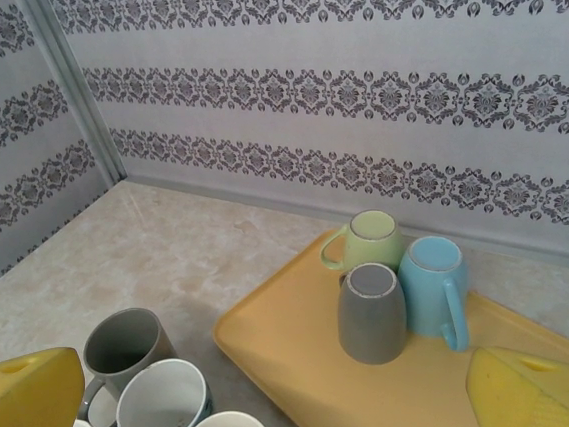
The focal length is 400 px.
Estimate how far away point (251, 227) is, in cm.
68.8
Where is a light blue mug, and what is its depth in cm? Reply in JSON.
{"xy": [434, 271], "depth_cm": 41.4}
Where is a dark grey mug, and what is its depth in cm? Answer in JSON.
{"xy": [129, 339], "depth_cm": 44.0}
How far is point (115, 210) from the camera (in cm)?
79.7
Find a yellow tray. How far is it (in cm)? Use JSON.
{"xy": [405, 406], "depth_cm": 41.3}
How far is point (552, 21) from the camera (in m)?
0.409
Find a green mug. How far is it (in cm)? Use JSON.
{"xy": [374, 239], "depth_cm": 46.7}
